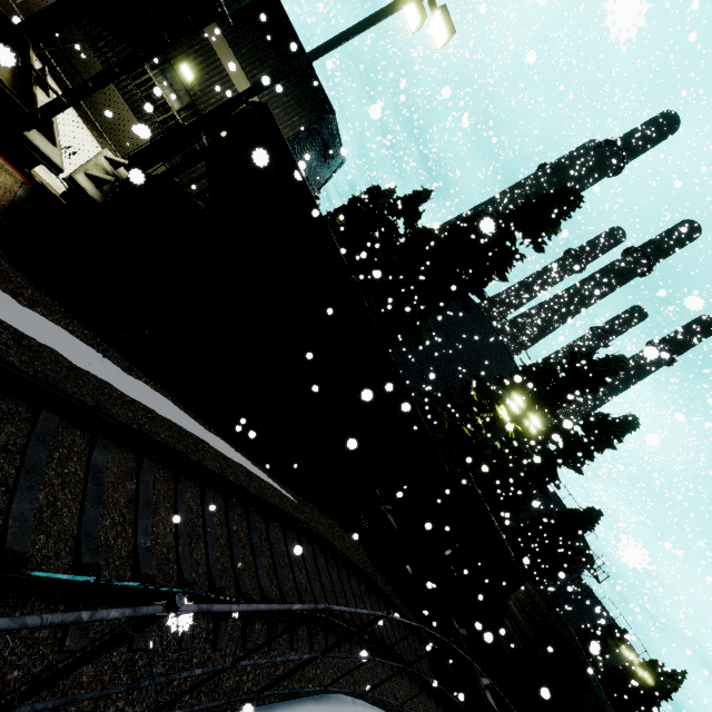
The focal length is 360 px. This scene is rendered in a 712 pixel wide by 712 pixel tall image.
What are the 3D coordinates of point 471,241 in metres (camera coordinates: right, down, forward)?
(7.27, -7.20, 22.47)

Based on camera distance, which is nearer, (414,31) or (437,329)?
(414,31)

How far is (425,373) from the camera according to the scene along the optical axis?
25.5 meters

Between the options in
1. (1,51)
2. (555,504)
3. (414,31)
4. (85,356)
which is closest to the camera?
(1,51)

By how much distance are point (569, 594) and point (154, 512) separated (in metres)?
55.9

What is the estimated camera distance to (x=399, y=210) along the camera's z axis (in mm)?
16344

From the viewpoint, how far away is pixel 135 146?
12.4m

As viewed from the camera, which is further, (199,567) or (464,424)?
(464,424)

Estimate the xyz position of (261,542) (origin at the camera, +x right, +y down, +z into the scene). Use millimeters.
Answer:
(-1906, 3779, 7219)

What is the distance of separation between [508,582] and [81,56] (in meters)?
30.1

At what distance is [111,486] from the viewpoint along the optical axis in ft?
15.0

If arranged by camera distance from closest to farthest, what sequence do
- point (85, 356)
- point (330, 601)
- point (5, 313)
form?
point (5, 313)
point (85, 356)
point (330, 601)

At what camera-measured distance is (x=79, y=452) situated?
4.43 meters

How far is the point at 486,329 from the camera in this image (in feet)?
84.0

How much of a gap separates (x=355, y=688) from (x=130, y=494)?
662cm

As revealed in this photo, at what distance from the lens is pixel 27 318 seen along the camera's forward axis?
16.4 ft

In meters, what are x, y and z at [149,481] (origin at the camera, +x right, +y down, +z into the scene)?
(-2.99, 1.81, 5.15)

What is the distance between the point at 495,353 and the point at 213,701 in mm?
24596

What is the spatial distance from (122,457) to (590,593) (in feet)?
186

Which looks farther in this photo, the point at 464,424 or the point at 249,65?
the point at 464,424

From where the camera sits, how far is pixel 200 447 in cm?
720

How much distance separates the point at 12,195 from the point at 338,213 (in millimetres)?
24533

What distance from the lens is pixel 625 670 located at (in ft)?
86.9
